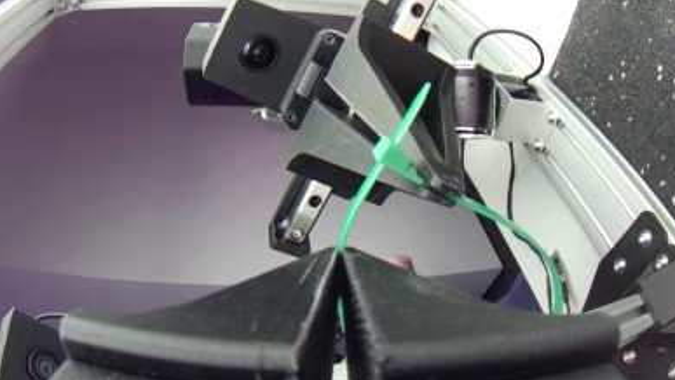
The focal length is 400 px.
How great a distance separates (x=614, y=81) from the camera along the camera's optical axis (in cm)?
32.4

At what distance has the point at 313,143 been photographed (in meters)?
0.15

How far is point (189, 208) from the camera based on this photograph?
1.54m

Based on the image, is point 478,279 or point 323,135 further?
point 478,279

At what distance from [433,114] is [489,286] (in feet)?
5.71

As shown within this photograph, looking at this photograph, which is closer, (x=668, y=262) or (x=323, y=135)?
(x=323, y=135)

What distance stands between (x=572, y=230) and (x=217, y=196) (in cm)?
144.7

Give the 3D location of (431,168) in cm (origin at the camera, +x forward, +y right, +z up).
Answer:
(10.1, 2.4, 0.5)

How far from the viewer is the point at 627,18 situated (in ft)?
0.96

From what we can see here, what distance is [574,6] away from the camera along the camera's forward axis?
1.226 feet

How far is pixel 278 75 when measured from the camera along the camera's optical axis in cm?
18.3

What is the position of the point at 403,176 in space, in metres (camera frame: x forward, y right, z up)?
(0.102, 0.017, 0.003)

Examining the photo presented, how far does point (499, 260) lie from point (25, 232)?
2.01m

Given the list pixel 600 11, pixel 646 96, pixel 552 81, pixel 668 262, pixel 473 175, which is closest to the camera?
pixel 668 262

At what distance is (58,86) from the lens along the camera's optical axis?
193.1 centimetres

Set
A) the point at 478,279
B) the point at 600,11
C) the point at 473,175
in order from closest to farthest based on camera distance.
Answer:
the point at 600,11
the point at 473,175
the point at 478,279

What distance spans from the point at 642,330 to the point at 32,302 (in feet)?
6.19

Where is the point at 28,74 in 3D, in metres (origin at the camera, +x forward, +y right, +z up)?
(1.952, -2.053, 0.702)

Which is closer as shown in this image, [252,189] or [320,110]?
[320,110]

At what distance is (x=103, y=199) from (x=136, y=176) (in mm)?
194

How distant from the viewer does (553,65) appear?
0.42m

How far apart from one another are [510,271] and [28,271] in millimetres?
1950

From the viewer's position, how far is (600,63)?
34.1cm
